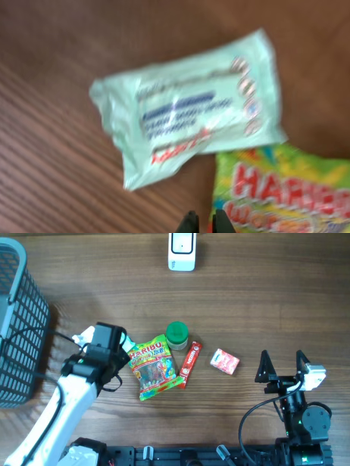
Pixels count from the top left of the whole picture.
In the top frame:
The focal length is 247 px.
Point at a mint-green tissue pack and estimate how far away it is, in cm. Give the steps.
Position in the image: (192, 106)
Endpoints: (110, 136), (278, 83)
Apparent size = √((278 - 110)² + (136 - 83)²) = 176 px
Real size ≈ 12.9 cm
Depth = focal length · real size / apparent size = 247 · 12.9 / 176 = 18.1 cm
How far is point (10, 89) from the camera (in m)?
0.166
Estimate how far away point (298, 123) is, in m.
0.214
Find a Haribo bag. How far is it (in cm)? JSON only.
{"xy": [298, 200], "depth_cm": 18.8}
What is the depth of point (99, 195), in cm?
18.3
